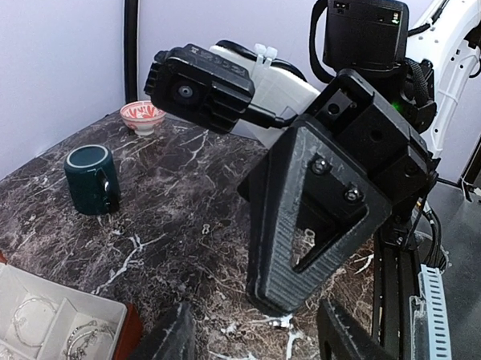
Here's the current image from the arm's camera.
Where does the dark mug sit laterally compared with the fingertips (inches)?
Answer:
9.3 inches left.
Is the dark mug beyond where the jaws end up after a 20 inches advance along their pointing direction?
Answer:
No.
